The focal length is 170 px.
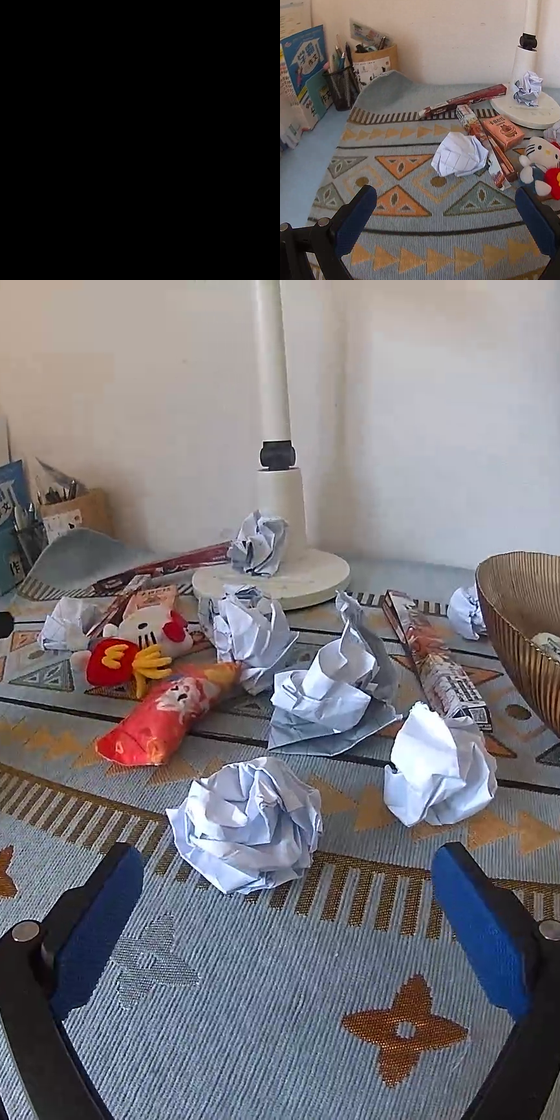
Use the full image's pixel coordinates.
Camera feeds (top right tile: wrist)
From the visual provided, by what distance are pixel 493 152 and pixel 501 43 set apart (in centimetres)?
26.9

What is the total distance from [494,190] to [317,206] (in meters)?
0.230

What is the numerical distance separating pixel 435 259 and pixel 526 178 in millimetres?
122

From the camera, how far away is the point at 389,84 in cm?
30.5

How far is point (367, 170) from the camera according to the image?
0.222 metres

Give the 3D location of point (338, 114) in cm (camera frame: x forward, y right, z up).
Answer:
(35.3, -19.0, 5.7)

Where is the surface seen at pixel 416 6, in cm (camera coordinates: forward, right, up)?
(26.4, -1.9, 27.6)

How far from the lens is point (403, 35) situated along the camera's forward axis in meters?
0.312

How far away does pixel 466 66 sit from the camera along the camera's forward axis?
1.135 feet

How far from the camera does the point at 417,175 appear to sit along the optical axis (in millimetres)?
206

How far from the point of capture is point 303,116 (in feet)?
0.962

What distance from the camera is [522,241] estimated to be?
0.122 metres

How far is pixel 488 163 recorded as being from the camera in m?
0.196

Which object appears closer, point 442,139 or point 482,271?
point 482,271

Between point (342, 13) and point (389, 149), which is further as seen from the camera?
point (342, 13)

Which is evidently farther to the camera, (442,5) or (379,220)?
(442,5)

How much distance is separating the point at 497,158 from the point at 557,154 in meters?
0.078

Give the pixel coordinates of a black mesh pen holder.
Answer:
(340,90)
